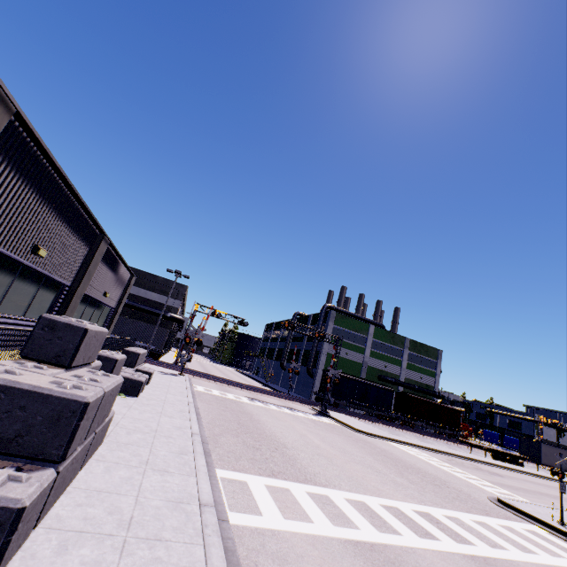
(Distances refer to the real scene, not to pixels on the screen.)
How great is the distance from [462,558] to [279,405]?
2301 centimetres

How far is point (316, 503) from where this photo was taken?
27.2ft

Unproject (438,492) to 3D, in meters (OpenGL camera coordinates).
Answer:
(7.35, -9.86, -13.40)

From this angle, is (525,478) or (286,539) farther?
(525,478)

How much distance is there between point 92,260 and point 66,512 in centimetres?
968

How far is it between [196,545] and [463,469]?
25.6 meters

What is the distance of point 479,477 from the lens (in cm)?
2031

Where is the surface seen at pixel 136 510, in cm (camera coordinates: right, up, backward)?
(-267, -414, -516)

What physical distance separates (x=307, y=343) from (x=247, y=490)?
46.1m

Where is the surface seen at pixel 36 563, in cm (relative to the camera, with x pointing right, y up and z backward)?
(-310, -352, -357)

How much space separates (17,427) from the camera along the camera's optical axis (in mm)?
4176

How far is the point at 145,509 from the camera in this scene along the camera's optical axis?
17.3ft

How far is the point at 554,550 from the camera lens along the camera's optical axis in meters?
10.0

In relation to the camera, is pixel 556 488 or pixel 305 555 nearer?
pixel 305 555

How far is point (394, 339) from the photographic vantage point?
170 ft

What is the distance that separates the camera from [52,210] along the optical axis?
8.30 metres

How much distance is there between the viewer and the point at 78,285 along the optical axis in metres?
11.5

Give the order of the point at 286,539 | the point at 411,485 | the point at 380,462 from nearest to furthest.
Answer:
1. the point at 286,539
2. the point at 411,485
3. the point at 380,462

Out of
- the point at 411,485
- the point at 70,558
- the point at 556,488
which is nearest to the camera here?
the point at 70,558

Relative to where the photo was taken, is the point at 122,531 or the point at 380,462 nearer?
the point at 122,531

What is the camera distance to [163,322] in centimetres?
3969

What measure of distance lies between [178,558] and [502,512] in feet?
52.2

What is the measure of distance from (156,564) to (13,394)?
3246mm
